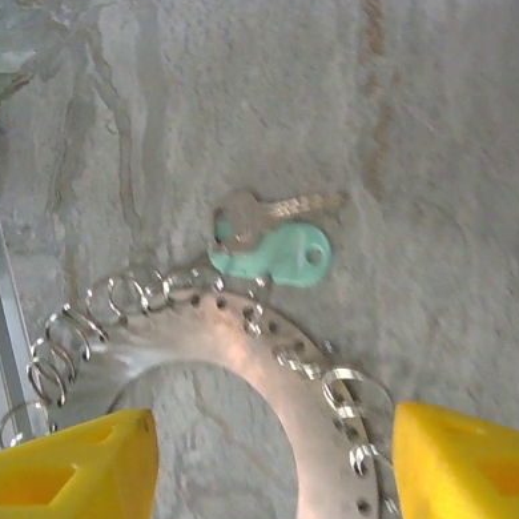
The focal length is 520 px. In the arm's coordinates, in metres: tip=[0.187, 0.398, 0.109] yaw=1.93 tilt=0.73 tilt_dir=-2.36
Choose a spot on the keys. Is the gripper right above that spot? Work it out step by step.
Keys: pixel (276, 249)
Spot straight below the gripper: (367, 391)
Offset right in the picture ≈ -0.031 m
Offset up in the picture ≈ 0.051 m
Picture right, in the arm's axes = (cos(yaw), sin(yaw)) = (cos(1.93), sin(1.93)) = (-0.352, 0.936)
Picture up, in the arm's axes = (-sin(yaw), cos(yaw)) = (-0.936, -0.352)
Move = offset right × picture right + offset up × picture up = -0.031 × (-0.352, 0.936) + 0.051 × (-0.936, -0.352) = (-0.037, -0.047) m
New position = tip + move = (0.187, 0.398) + (-0.037, -0.047) = (0.150, 0.351) m
Distance to move = √((-0.037)² + (-0.047)²) = 0.060 m
Lined up (within 0.02 m)? 0.060 ≥ 0.02, so no
